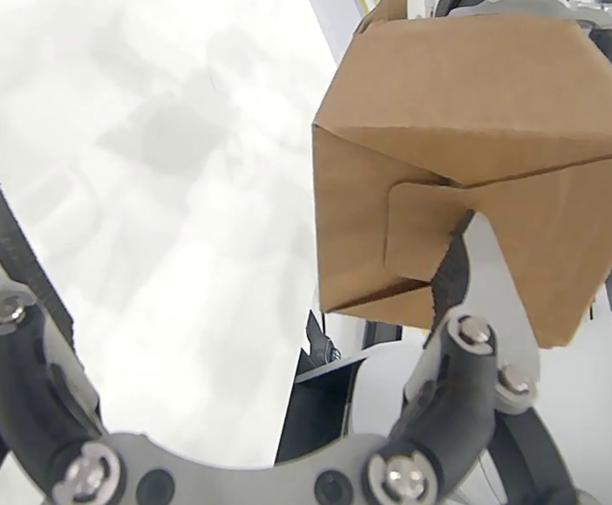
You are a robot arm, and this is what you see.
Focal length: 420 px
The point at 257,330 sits 447 mm from the camera.
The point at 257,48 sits 487 mm from the camera.
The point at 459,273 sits 108 mm from the camera.
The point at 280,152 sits 523 mm from the camera.
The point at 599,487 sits 435 mm from the camera.
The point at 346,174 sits 116 mm from the camera.
